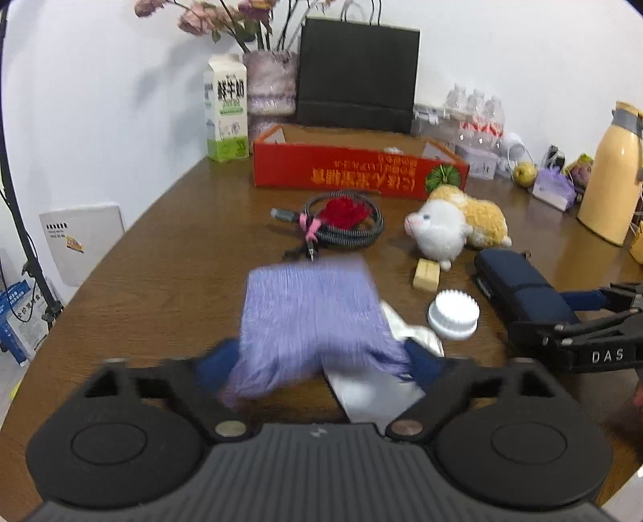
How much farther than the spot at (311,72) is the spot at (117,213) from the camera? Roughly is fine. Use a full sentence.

The extra depth of the spot at (117,213) over the spot at (311,72) is 242 millimeters.

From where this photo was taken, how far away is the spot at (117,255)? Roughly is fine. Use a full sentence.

The distance between the lens and the spot at (117,255) is 263 millimeters.

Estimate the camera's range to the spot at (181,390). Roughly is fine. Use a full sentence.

The camera sees the spot at (181,390) at a depth of 73 millimeters.

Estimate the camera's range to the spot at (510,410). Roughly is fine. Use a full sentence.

The spot at (510,410) has a depth from the camera of 58 millimeters.

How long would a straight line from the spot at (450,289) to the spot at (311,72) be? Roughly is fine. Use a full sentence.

The vector from the spot at (450,289) to the spot at (311,72) has a length of 522 millimeters.

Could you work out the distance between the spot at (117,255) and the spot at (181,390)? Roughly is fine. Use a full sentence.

The segment joining the spot at (117,255) and the spot at (181,390) has a length of 262 millimeters.

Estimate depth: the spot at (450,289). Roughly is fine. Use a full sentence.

The camera sees the spot at (450,289) at a depth of 248 millimeters.

